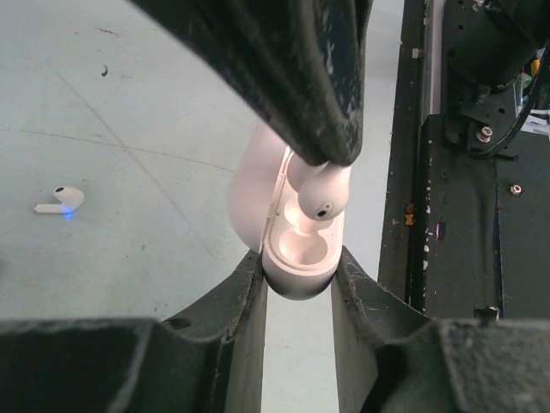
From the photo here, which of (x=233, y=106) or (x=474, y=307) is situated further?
(x=233, y=106)

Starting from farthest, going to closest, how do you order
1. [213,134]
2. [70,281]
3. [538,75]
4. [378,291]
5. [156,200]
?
[538,75], [213,134], [156,200], [70,281], [378,291]

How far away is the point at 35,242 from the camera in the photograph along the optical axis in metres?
0.261

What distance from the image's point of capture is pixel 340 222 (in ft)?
0.393

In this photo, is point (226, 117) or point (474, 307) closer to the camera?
point (474, 307)

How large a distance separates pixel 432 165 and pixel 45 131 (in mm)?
309

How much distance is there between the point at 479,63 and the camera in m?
0.315

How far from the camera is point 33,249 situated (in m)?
0.259

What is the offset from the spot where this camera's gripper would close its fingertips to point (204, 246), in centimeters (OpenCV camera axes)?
(-6.1, 1.0, 11.8)

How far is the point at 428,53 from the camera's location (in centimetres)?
36.7

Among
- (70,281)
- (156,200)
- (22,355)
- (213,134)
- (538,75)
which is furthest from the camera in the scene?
(538,75)

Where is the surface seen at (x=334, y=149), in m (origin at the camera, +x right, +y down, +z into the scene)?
(0.013, -0.012, 0.078)

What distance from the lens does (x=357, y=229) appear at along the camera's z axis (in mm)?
280

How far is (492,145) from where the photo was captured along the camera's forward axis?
0.993 ft

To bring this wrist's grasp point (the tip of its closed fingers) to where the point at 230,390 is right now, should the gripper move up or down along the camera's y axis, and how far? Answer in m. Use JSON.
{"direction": "down", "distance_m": 0.018}

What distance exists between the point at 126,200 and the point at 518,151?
12.94 inches

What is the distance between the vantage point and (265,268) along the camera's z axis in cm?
11.3

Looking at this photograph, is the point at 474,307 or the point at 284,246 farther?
the point at 474,307

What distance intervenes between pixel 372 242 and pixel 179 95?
0.200m

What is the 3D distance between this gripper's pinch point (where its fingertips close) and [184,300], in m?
0.132

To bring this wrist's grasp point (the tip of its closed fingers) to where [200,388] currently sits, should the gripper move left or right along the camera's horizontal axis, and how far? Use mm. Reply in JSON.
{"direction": "left", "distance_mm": 23}

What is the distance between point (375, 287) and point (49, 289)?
23.0cm

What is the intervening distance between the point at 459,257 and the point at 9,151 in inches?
13.58

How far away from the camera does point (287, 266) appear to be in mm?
108

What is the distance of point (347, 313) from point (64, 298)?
222mm

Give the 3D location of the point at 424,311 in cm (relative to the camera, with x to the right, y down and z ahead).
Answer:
(10.8, 7.5, 25.5)

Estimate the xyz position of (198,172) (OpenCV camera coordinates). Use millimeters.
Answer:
(-58, -26, 291)
